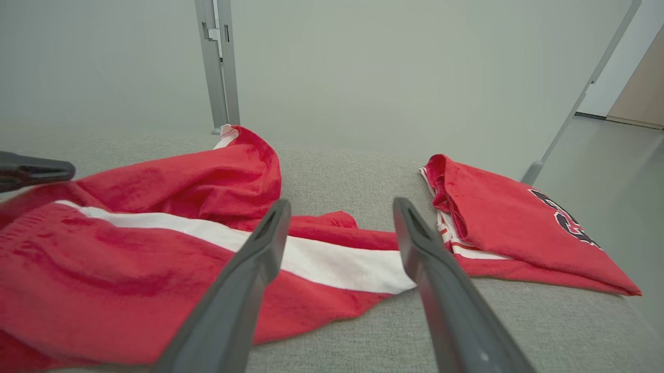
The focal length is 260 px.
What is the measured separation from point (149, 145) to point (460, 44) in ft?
2.278

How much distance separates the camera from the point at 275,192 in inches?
9.37

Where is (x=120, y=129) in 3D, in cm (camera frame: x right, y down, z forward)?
(-33.5, -9.1, 39.3)

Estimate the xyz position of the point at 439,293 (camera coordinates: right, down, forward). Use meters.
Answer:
(0.028, 0.028, 0.068)

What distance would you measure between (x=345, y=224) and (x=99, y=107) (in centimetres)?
84.2

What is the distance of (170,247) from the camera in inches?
6.62

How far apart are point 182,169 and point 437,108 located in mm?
676

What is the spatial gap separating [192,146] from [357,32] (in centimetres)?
47.0

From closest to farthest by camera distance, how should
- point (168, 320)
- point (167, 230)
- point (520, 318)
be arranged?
point (168, 320) → point (167, 230) → point (520, 318)

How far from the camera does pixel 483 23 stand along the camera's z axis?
594 millimetres

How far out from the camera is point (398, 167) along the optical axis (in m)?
0.393

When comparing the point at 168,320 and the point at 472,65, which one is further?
the point at 472,65

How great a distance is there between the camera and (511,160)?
804 mm

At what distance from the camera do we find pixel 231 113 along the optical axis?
0.713m

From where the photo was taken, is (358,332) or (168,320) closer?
(168,320)

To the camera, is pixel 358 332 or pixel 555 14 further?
pixel 555 14

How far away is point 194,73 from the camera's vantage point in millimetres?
650

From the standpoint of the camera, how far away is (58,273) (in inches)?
5.54

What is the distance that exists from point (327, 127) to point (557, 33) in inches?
24.39

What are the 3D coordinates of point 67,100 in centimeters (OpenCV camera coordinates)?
(-74.2, -24.2, 67.5)

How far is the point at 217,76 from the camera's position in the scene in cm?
65.5

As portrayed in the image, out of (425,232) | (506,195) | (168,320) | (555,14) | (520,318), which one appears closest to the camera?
(425,232)

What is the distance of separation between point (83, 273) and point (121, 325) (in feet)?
0.124
